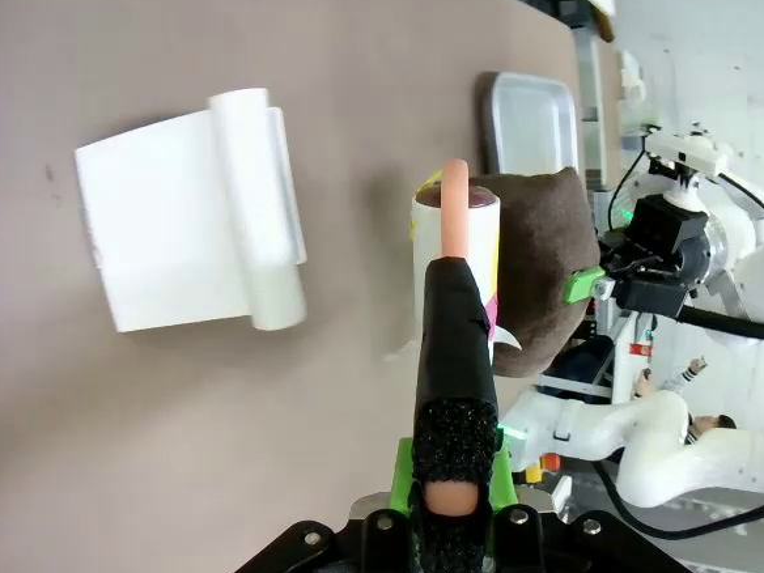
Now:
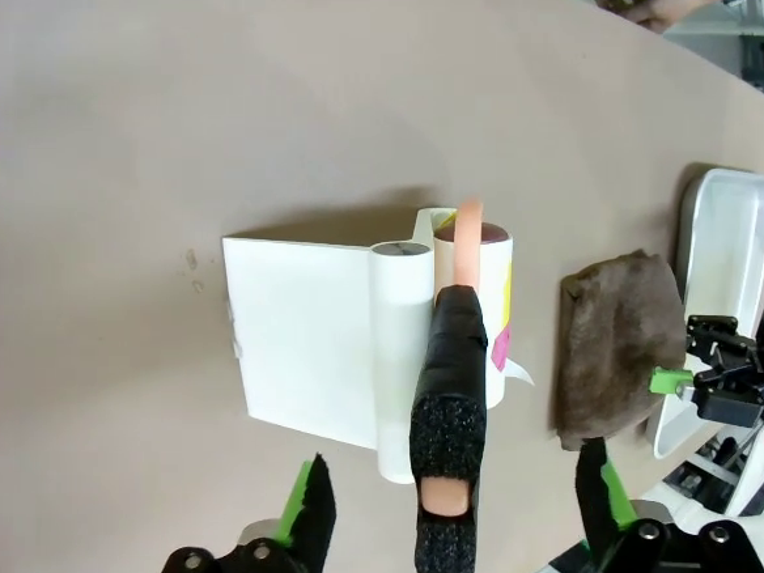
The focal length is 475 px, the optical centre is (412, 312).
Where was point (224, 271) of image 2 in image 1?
[79, 181]
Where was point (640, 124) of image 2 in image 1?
[427, 38]
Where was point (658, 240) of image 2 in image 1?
[464, 139]
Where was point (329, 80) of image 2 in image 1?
[155, 10]
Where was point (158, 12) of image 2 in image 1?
out of view
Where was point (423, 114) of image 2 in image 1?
[235, 34]
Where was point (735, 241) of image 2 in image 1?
[540, 142]
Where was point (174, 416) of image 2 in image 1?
[48, 343]
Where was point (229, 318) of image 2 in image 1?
[87, 228]
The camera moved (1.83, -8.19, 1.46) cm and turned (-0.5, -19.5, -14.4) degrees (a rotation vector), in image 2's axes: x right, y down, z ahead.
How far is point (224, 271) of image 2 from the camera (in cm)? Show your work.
Match in image 1: (79, 181)
Lens distortion: too large to triangulate
Depth by eye: about 22.9 cm
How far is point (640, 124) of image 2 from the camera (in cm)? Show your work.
Match in image 1: (427, 38)
Lens distortion: too large to triangulate
Depth by eye: about 36.7 cm
